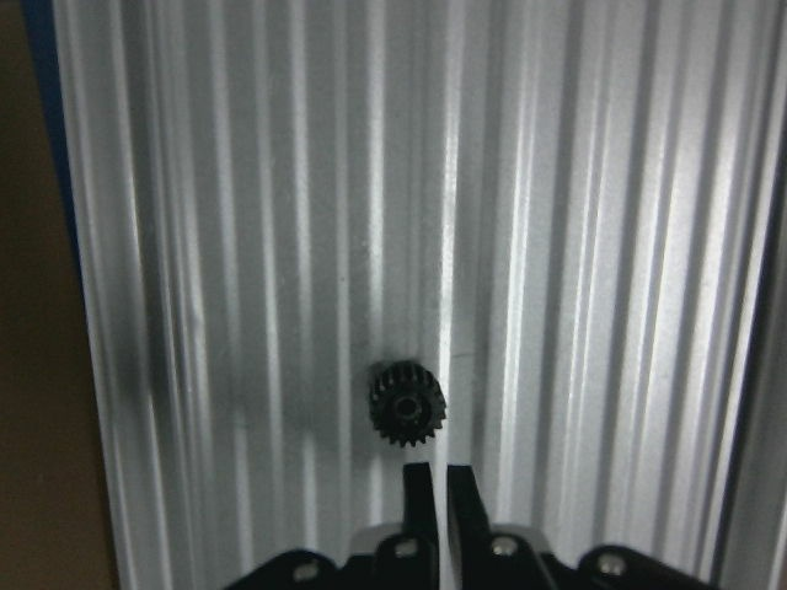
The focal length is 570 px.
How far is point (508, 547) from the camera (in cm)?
11.2
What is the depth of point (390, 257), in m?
0.158
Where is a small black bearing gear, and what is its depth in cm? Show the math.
Pixel: (406, 396)
Edge pixels: (393, 363), (418, 440)
Span in pixels = √((418 - 393)² + (440 - 363)²) = 81 px
Actual span ≈ 2.3 cm
Depth = focal length × actual span / span in pixels = 570 × 2.3 / 81 = 16.2 cm
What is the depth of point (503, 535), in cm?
11.6
